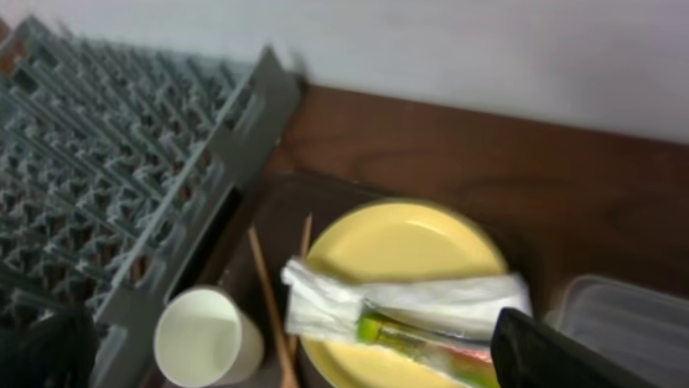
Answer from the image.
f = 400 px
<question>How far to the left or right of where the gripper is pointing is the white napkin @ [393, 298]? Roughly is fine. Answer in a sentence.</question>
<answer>The arm's lateral step to align the jaws with the white napkin @ [393, 298] is 3in to the right.</answer>
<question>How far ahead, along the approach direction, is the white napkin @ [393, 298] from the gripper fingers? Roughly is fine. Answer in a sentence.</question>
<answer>Looking down the gripper's axis, the fingertips are behind the white napkin @ [393, 298] by 8in.</answer>
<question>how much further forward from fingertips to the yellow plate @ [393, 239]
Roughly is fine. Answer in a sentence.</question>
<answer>Projected onto the approach axis, the distance from the fingertips to the yellow plate @ [393, 239] comes to 11in.</answer>
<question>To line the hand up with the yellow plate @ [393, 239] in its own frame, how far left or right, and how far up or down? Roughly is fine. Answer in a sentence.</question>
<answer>To line the gripper up with the yellow plate @ [393, 239] in its own frame, it should move 4in to the right and 5in down.</answer>
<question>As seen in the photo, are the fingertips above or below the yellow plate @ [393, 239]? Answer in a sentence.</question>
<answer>The fingertips appear below the yellow plate @ [393, 239] in the photo.</answer>
